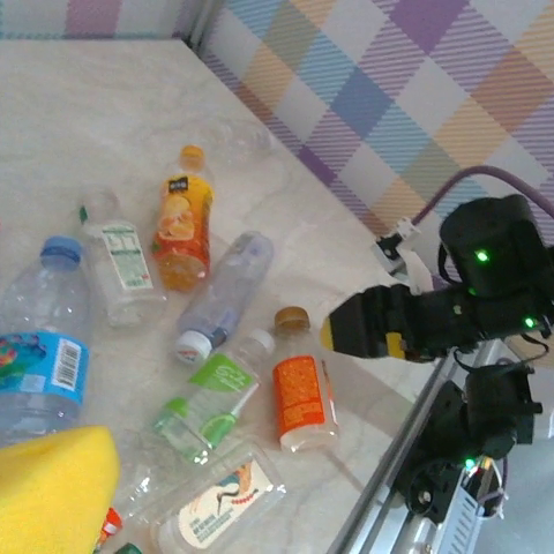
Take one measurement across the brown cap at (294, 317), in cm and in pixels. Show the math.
Actual size ≈ 3.8 cm
Opposite edges: (275, 317), (308, 317)
Apparent size = 308 - 275 = 33 px
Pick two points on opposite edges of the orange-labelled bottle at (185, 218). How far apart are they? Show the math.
Actual size ≈ 5.2 cm
Opposite edges: (158, 217), (208, 219)
Apparent size = sqrt((208 - 158)^2 + (219 - 217)^2) = 50 px
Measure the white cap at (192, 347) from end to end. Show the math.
Actual size ≈ 3.1 cm
Opposite edges: (178, 338), (206, 357)
Apparent size = sqrt((206 - 178)^2 + (357 - 338)^2) = 34 px
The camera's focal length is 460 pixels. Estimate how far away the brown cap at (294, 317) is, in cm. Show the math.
Depth = focal length * actual size / apparent size = 460 * 3.8 / 33 = 53.0 cm
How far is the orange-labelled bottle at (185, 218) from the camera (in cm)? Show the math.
Depth = focal length * actual size / apparent size = 460 * 5.2 / 50 = 47.8 cm
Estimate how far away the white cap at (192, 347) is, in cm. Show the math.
Depth = focal length * actual size / apparent size = 460 * 3.1 / 34 = 41.9 cm
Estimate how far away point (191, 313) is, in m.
0.449
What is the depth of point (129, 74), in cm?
67.1
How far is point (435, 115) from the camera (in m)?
0.727
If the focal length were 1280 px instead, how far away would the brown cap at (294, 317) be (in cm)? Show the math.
Depth = focal length * actual size / apparent size = 1280 * 3.8 / 33 = 147.4 cm
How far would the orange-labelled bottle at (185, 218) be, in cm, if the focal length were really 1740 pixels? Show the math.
Depth = focal length * actual size / apparent size = 1740 * 5.2 / 50 = 181.0 cm
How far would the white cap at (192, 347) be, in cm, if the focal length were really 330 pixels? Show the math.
Depth = focal length * actual size / apparent size = 330 * 3.1 / 34 = 30.1 cm
